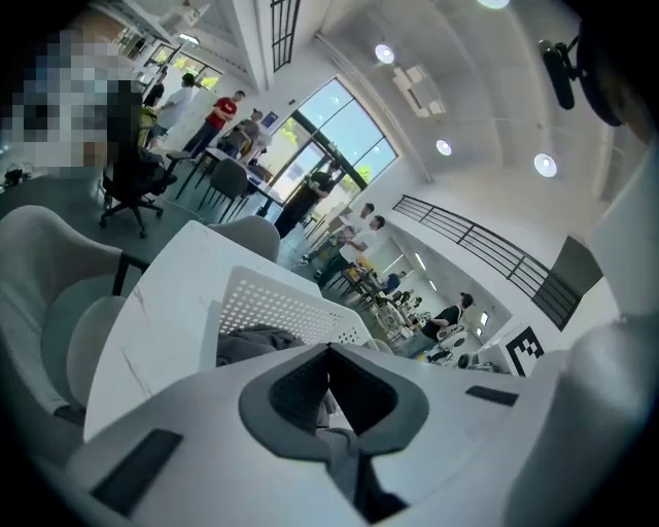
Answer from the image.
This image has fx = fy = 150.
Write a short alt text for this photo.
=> A tilted wide-angle view from a robot's gripper over a table, with people standing around a bright, high-ceilinged workspace.
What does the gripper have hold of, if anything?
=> The gripper doesn't appear to be holding anything clearly, though some dark grey fabric can be seen just beyond its jaws.
Could you figure out which of pixel (x=438, y=240) and pixel (x=237, y=212) is farther away? Answer in a sentence.
=> Between pixel (x=237, y=212) and pixel (x=438, y=240), the one that lies farther from the camera is pixel (x=438, y=240).
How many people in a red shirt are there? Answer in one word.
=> One.
Need the farther of pixel (x=303, y=334) and the basket at pixel (x=277, y=304) from the camera. Answer in a sentence.
=> Given pixel (x=303, y=334) and the basket at pixel (x=277, y=304), the farther one from the lens is pixel (x=303, y=334).
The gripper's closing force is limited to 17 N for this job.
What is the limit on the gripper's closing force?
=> The closing force is limited to 17 N.
Work out how far pixel (x=424, y=192) is from the camera's viewpoint. Give it in m. Roughly is fine. Answer in a sentence.
=> The camera sees pixel (x=424, y=192) at a depth of 4.8 meters.
Could you estimate how far pixel (x=357, y=175) is from the camera? Give it in m. Roughly is fine. Answer in a sentence.
=> The distance from the camera to pixel (x=357, y=175) comes out to 4.9 meters.
